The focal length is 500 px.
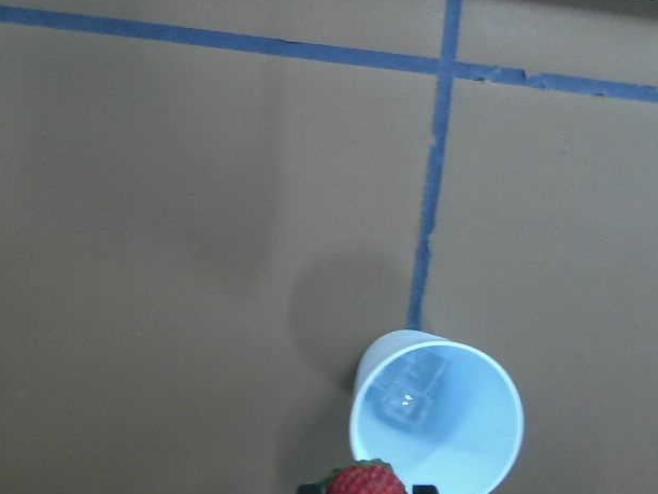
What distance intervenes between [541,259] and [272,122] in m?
0.185

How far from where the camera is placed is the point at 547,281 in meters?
0.309

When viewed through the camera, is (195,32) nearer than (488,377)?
No

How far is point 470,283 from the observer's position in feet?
1.007

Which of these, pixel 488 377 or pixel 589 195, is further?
pixel 589 195

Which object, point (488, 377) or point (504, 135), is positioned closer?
point (488, 377)

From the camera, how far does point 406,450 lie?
27.1cm

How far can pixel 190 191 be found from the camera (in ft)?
0.984

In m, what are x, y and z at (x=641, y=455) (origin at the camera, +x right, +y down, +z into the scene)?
(0.197, 0.132, 0.313)

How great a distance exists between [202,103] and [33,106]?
99mm

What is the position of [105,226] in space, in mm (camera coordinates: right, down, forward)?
(-133, -12, 299)

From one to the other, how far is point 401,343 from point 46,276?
0.697ft

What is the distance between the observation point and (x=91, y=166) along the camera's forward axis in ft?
0.975

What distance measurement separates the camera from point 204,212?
0.301m

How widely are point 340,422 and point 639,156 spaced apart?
0.812 ft

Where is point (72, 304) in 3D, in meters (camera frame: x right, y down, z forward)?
(-0.153, 0.034, 0.299)

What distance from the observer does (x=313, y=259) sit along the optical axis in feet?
0.995

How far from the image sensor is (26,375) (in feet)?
0.980

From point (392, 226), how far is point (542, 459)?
0.567 ft

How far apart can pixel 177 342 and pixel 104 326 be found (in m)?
0.044

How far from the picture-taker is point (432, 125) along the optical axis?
0.996 feet
